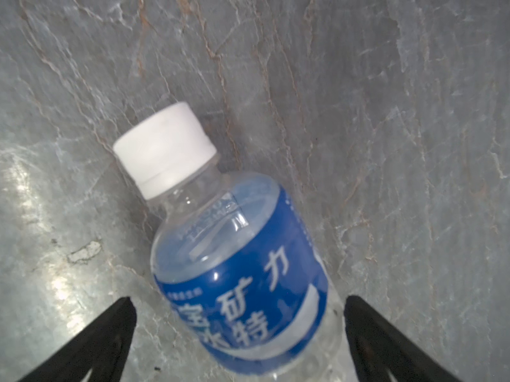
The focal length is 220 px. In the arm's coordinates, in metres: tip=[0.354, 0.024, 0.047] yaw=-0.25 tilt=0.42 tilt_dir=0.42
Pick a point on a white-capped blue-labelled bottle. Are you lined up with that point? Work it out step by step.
White-capped blue-labelled bottle: pixel (232, 238)
Where the gripper would land: (232, 312)
Offset right in the image: about -0.006 m
Offset up in the image: about 0.041 m
Image right, in the arm's axes = (cos(yaw), sin(yaw)) = (cos(-0.25), sin(-0.25)) = (0.969, -0.247)
Image up, in the arm's axes = (-sin(yaw), cos(yaw)) = (0.247, 0.969)
Move = offset right * image right + offset up * image up = -0.006 * (0.969, -0.247) + 0.041 * (0.247, 0.969) = (0.004, 0.041) m
New position = tip + move = (0.354, 0.024) + (0.004, 0.041) = (0.358, 0.065) m
Length of the move = sqrt(0.004^2 + 0.041^2) = 0.041 m
Lined up (within 0.02 m)? 0.041 >= 0.02, so no
